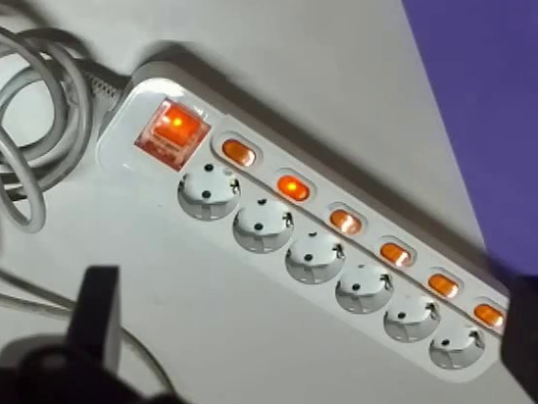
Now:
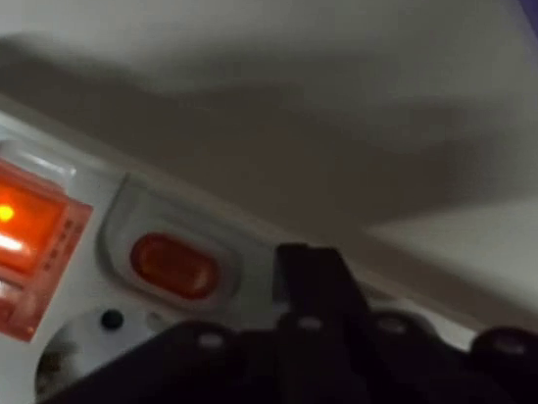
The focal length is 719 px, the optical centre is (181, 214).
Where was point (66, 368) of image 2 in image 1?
[187, 183]
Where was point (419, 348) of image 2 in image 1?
on the gripper
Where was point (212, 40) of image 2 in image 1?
[272, 55]
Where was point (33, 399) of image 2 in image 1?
[175, 193]
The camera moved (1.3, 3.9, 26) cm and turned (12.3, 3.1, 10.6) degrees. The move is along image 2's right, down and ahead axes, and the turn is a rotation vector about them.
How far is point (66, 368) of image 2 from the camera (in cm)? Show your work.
Match in image 1: (187, 183)
Lens distortion: small
Corrected for the turn = (187, 183) rotated by (-12.3, -3.1, -10.6) degrees = (157, 341)
Disparity in x = 157 − 66 = 91 px
Pixels from centre = 157 − 181 = -24 px
Depth = (focal length × move right − pixels from centre × move ahead) / disparity = (719 × 1.3 − (-24) × 26) / 91 = (934.7 − (-624)) / 91 = 1558.7 / 91 = 17.1 cm
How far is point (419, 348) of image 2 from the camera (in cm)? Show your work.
Match in image 1: it moves with the camera, so can't triangulate
Depth by eye ≈ 12.1 cm
